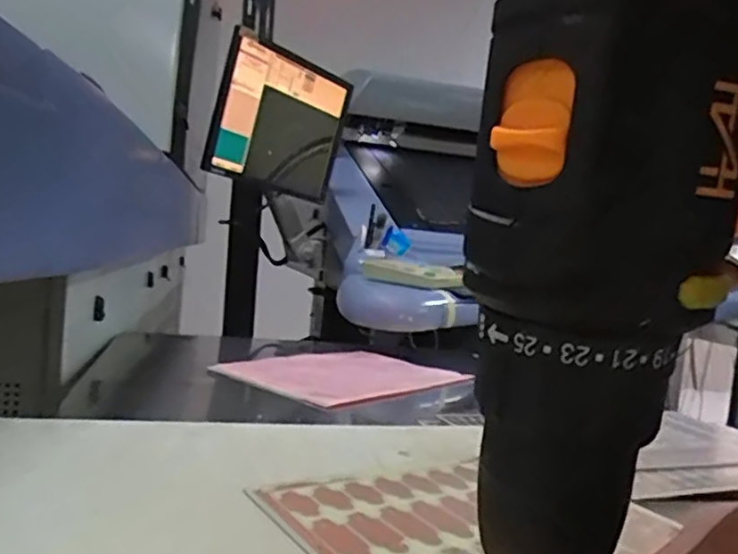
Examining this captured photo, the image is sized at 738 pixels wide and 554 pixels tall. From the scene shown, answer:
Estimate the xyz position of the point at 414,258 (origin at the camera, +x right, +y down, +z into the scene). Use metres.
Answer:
(0.102, -0.041, 1.458)

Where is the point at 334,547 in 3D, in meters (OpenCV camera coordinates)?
(-0.012, 0.096, 0.232)

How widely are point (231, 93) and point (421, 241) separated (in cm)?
51.7

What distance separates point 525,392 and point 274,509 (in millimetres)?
152

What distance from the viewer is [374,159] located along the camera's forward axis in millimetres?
2157

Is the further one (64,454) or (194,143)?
(194,143)

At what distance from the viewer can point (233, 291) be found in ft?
7.16

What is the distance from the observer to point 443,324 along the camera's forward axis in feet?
3.73

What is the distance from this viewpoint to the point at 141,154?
119.5 centimetres

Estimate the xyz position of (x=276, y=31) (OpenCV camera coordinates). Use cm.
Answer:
(-32.4, -86.0, 231.3)

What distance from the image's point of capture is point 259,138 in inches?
56.89

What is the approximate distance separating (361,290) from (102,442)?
90.6 centimetres

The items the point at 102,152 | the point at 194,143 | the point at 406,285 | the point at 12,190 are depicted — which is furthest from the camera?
the point at 194,143

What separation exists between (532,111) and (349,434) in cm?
27.5

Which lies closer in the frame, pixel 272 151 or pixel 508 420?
pixel 508 420

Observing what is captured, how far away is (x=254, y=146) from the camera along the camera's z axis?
4.705 ft

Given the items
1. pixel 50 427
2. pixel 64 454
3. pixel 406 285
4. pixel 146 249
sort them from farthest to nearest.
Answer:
1. pixel 146 249
2. pixel 406 285
3. pixel 50 427
4. pixel 64 454

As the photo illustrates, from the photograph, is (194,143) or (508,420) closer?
(508,420)

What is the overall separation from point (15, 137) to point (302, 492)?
64.5cm

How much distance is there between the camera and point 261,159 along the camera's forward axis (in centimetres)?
146.0

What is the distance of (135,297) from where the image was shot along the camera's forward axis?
136.4cm

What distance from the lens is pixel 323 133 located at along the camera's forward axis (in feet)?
5.26

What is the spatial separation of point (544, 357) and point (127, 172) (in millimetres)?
1120
